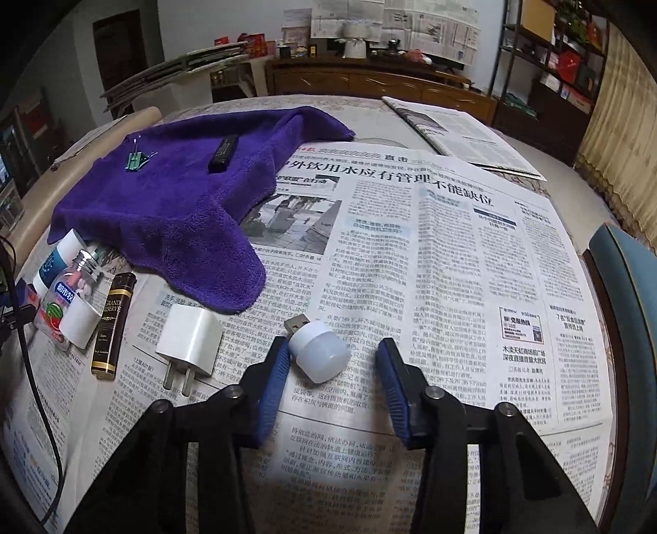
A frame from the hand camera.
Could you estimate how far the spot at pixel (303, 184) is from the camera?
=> 21.2 cm
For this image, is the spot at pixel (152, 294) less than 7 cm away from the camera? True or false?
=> false
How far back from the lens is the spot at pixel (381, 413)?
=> 10.8 cm
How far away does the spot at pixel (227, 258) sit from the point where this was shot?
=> 14.1 cm
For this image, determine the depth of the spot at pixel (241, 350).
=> 12.7 cm
